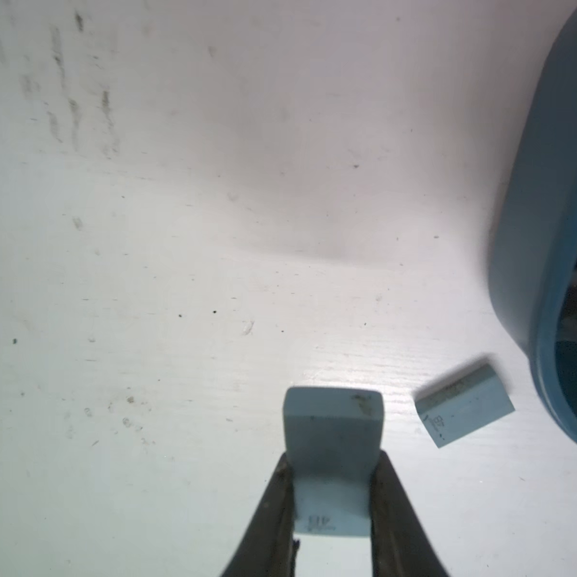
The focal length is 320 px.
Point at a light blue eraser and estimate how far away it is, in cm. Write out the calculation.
Location: (332, 419)
Edge pixels: (287, 459), (376, 463)
Apparent size = √((376 - 287)² + (463 - 459)²) = 89 px
Physical size ≈ 2.3 cm
Distance = focal length × physical size / apparent size = 320 × 2.3 / 89 = 8.3 cm
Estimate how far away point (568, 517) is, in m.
0.197
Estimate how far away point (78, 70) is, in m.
0.135
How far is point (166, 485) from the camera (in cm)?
19.9
